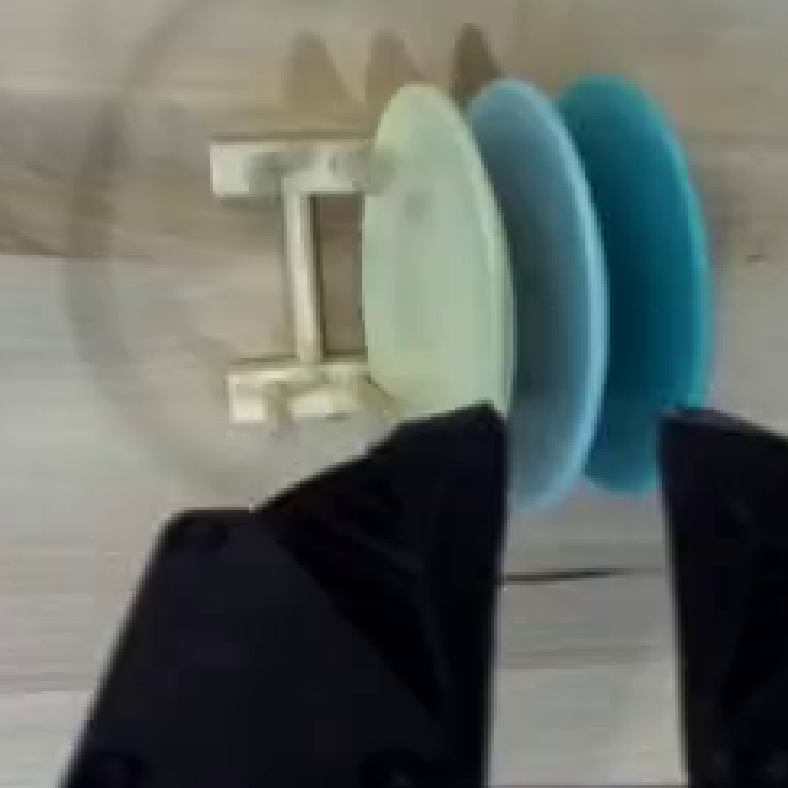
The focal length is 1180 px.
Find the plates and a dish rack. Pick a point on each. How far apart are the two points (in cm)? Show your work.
Plates: at (531, 276), depth: about 28.9 cm
Dish rack: at (301, 276), depth: about 35.6 cm
Difference across the image: about 7.2 cm
Depth difference = 35.6 - 28.9 = 6.7 cm
Straight-line distance = sqrt(difference across the image^2 + depth difference^2) = sqrt(7.2^2 + 6.7^2) = 9.8 cm
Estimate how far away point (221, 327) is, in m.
0.36
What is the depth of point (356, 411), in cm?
37.6
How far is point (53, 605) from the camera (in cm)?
36.4
